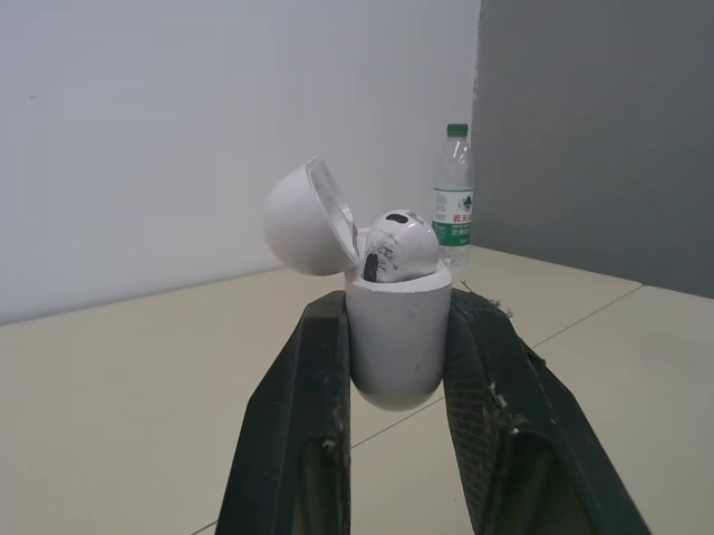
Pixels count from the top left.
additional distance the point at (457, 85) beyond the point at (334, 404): 87 centimeters
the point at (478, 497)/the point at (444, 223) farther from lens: the point at (444, 223)
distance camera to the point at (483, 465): 7 centimeters
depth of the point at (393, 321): 8 centimeters
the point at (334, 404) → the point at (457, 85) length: 98 centimeters
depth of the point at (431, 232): 8 centimeters
